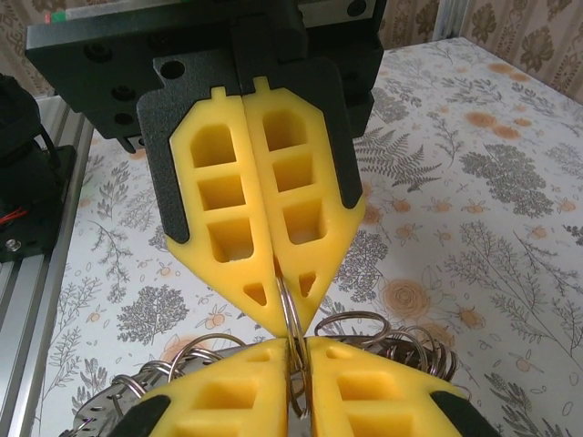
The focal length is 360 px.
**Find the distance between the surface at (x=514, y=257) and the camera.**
approximately 33.7 cm

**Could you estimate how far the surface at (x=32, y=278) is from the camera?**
approximately 35.6 cm

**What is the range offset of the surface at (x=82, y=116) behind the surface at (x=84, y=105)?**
approximately 47.5 cm

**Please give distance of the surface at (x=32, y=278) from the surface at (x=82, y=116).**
approximately 33.3 cm

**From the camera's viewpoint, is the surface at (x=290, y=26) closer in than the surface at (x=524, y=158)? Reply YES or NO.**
YES

